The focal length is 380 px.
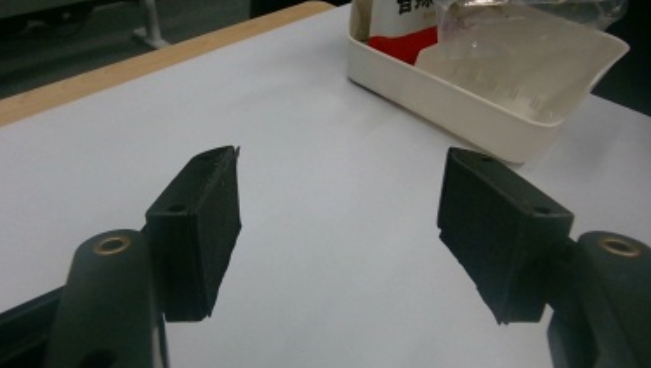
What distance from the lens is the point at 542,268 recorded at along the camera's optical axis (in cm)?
7.5

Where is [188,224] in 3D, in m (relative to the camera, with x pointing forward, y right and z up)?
(0.076, -0.028, -0.008)

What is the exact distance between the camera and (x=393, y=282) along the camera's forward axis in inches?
9.74

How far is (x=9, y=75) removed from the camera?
1.458m

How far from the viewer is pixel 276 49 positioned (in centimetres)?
46.4

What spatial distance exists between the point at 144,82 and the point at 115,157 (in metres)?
0.115

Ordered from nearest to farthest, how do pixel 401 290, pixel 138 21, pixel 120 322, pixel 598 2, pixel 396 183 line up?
pixel 120 322 < pixel 401 290 < pixel 396 183 < pixel 598 2 < pixel 138 21

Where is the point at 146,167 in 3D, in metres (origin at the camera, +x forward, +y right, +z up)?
(0.291, -0.140, 0.013)

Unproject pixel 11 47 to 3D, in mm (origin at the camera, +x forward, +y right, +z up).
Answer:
(1606, -1367, 593)

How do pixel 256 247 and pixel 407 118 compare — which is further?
pixel 407 118

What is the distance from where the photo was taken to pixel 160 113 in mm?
343

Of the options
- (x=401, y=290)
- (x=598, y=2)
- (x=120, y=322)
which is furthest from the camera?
(x=598, y=2)

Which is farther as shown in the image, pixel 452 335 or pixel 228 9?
pixel 228 9

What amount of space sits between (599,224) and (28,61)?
6.542ft

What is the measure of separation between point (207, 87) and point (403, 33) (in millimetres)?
204

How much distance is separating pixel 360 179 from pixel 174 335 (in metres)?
0.180

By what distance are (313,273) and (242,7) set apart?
2309 millimetres

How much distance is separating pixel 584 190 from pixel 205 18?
212.7cm

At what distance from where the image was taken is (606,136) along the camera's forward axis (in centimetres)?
41.2

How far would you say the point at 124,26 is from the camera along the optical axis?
1860 millimetres

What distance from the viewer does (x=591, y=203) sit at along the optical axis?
1.080 feet

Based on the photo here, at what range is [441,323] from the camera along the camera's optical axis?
0.231m

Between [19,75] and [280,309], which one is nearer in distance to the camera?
[280,309]
